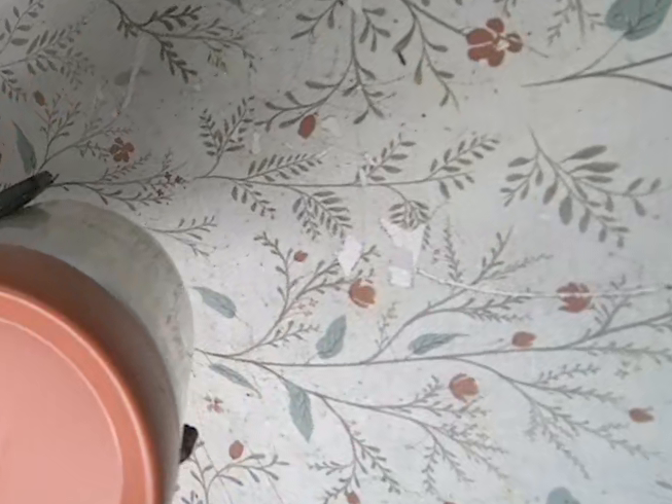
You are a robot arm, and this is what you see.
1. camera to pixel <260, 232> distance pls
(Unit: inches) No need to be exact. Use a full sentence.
Measured from the camera, pixel <260, 232> is 15 in away.
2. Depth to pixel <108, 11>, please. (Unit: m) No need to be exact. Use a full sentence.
Pixel <108, 11> has a depth from the camera of 0.37 m.
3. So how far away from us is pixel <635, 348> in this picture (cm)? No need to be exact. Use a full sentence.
The distance between the lens and pixel <635, 348> is 35 cm.
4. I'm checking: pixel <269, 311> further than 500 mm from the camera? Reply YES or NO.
NO
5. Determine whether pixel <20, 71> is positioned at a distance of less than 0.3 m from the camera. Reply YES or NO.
NO
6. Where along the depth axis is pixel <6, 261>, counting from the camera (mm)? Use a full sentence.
From the viewpoint of this photo, pixel <6, 261> is 129 mm away.
